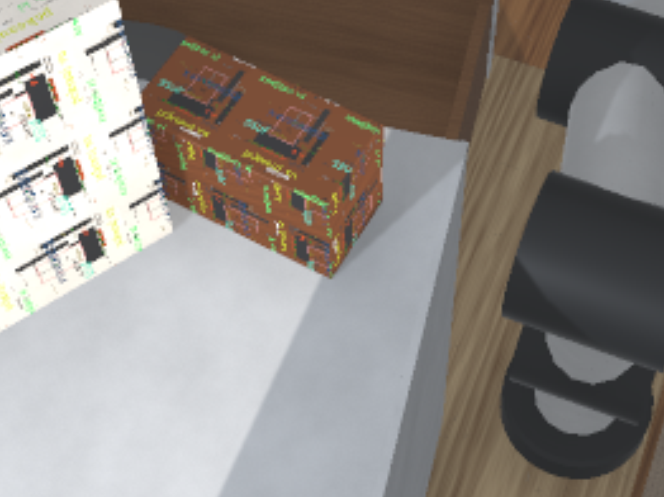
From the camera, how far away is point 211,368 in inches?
30.75

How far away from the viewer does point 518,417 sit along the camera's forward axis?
46.43 inches

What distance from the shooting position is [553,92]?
3.217 feet

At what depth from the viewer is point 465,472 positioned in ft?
3.916

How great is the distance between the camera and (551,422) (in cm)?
117.2

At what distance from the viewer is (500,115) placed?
4.517 feet
